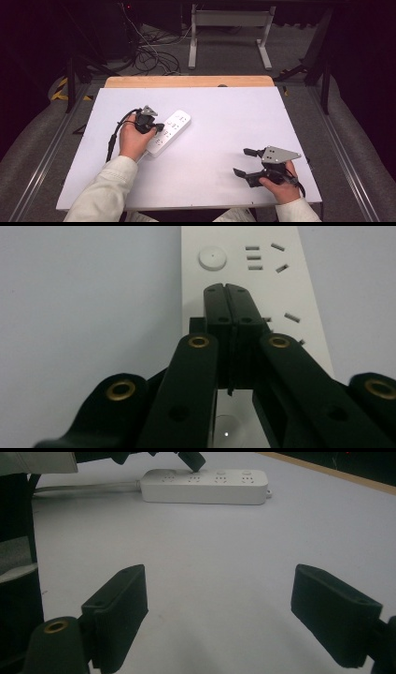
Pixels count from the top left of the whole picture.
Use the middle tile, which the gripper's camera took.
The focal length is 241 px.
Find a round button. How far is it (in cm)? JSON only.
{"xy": [212, 257], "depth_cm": 13.1}
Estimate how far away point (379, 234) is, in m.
0.182
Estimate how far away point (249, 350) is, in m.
0.081
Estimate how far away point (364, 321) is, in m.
0.153
